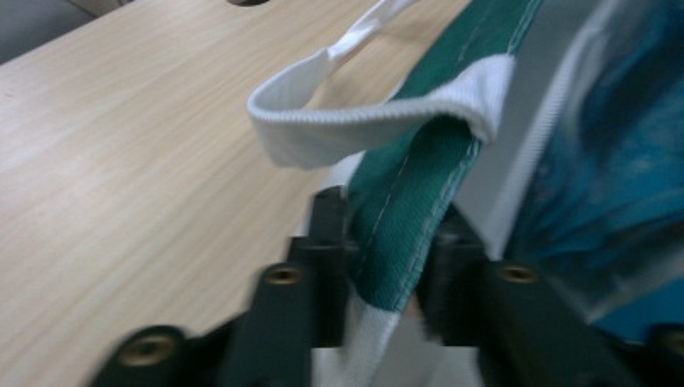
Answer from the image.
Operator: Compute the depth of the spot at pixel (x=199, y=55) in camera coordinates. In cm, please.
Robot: roughly 30.0 cm
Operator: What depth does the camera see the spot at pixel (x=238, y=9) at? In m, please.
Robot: roughly 0.340 m
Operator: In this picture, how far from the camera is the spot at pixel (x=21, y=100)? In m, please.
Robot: roughly 0.272 m
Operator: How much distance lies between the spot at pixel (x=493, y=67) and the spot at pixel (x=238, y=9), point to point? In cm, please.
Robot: roughly 31.6 cm
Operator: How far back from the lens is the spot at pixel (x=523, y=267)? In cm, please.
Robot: roughly 7.3 cm
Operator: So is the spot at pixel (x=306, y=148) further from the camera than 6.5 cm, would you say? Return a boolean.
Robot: true
